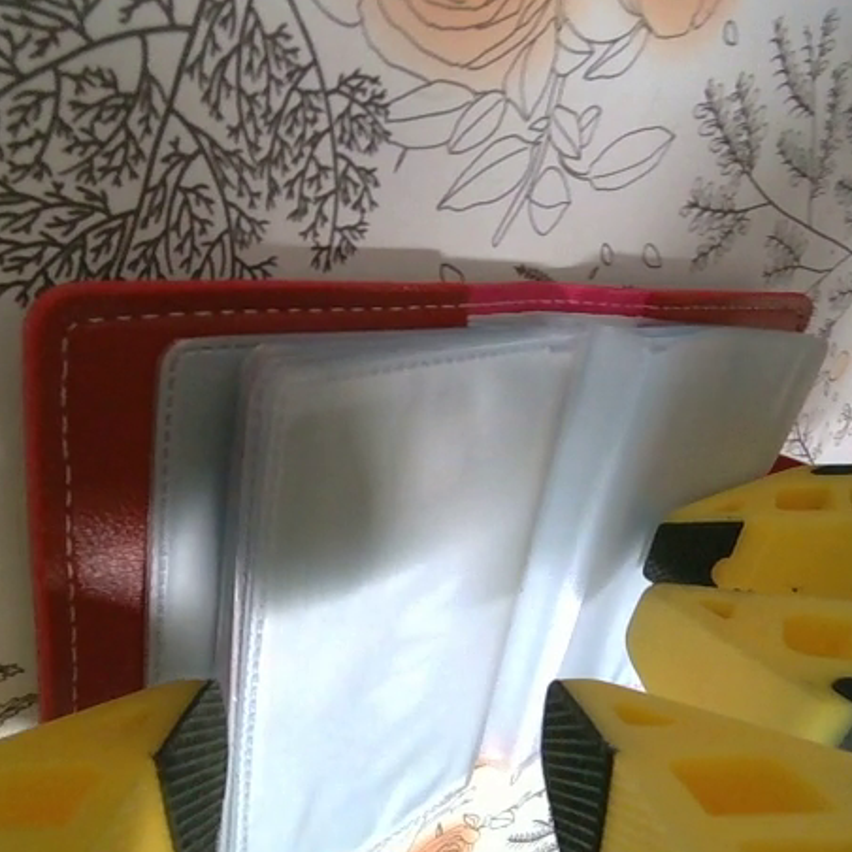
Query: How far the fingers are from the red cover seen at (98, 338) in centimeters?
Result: 5.7cm.
